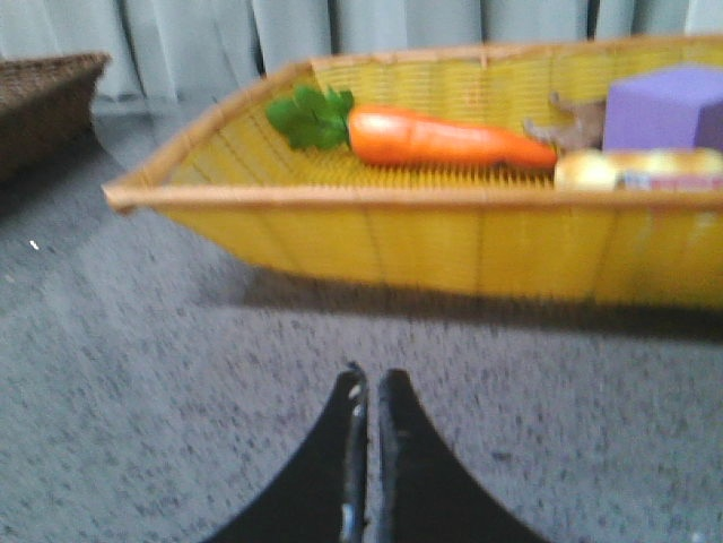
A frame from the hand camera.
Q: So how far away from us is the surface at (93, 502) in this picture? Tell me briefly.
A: I'd estimate 18.2 centimeters.
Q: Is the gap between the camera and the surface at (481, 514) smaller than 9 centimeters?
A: yes
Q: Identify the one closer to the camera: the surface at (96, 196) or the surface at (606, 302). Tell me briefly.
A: It's the surface at (606, 302).
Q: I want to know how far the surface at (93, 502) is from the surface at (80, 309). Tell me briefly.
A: I'd say 12.5 centimeters.
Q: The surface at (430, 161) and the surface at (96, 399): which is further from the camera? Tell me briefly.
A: The surface at (430, 161) is the farther one.
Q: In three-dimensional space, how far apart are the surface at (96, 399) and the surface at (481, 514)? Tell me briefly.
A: Straight line: 20.0 centimeters.
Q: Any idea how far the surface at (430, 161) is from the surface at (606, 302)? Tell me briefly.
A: Close to 17.1 centimeters.
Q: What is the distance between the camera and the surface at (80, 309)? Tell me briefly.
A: Around 28.1 centimeters.
